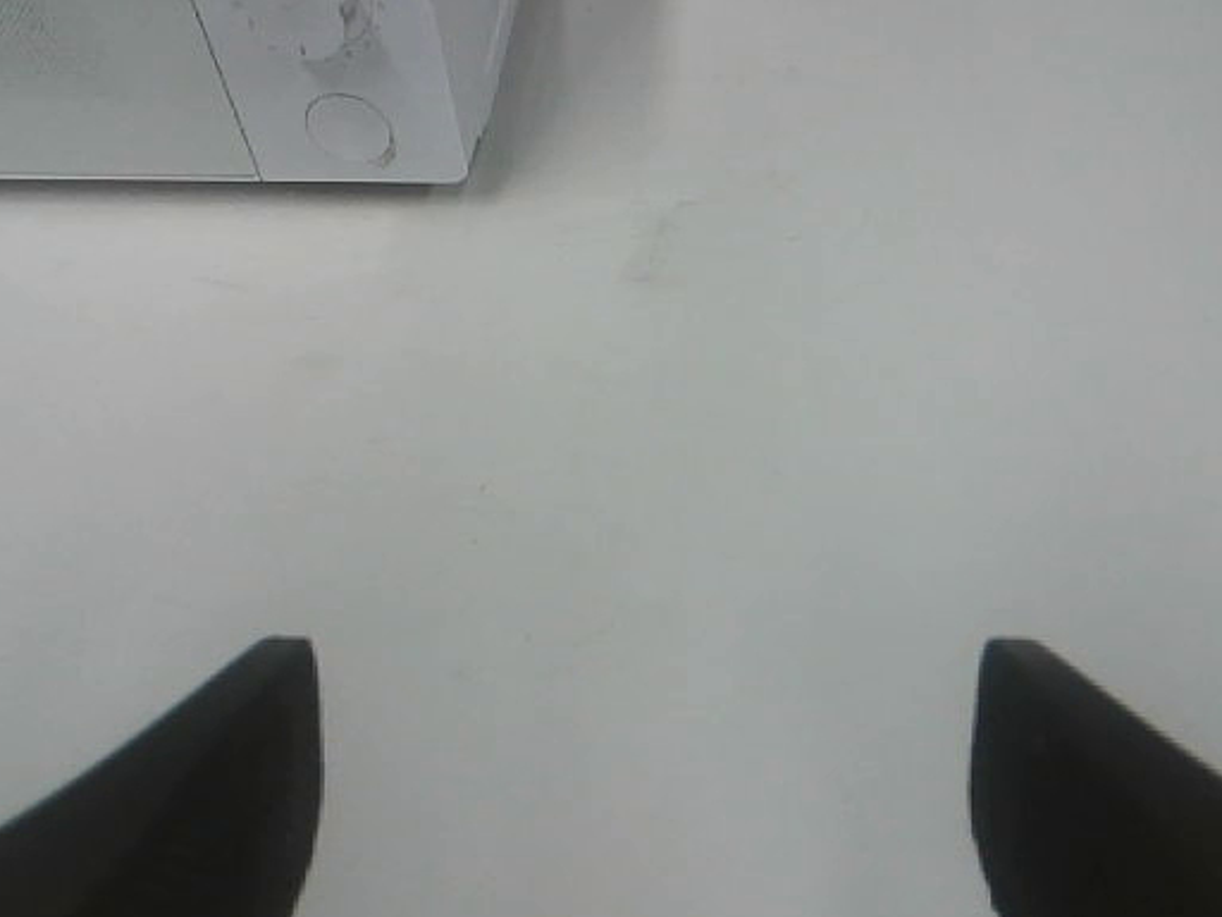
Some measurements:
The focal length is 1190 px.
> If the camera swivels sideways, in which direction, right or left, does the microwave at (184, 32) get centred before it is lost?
Left
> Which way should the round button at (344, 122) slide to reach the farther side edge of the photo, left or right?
Right
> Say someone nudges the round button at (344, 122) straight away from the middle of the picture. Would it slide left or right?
Left
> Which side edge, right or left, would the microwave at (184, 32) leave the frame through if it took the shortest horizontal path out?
Left
